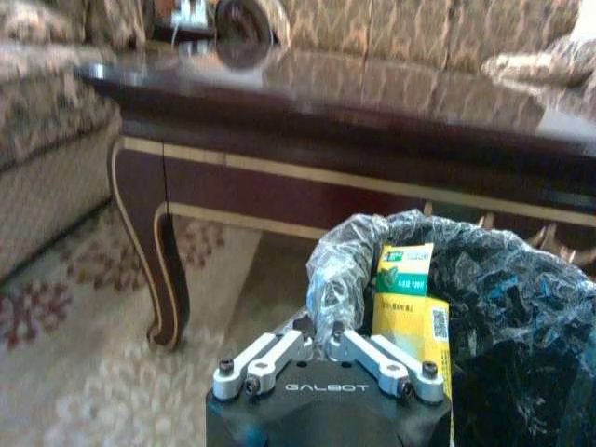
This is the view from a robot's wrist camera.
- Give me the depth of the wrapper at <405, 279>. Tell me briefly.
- The depth is 254 millimetres.
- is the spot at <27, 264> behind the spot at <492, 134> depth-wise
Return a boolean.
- True
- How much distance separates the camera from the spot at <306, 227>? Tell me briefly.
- Roughly 632 millimetres.
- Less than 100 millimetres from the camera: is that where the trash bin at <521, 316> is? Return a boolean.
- False
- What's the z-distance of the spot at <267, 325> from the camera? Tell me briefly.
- It's 885 millimetres away.
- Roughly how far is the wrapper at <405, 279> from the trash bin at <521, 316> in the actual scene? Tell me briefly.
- Straight line: 103 millimetres.
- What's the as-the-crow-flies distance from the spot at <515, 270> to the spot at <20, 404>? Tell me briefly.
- Best guess: 897 millimetres.
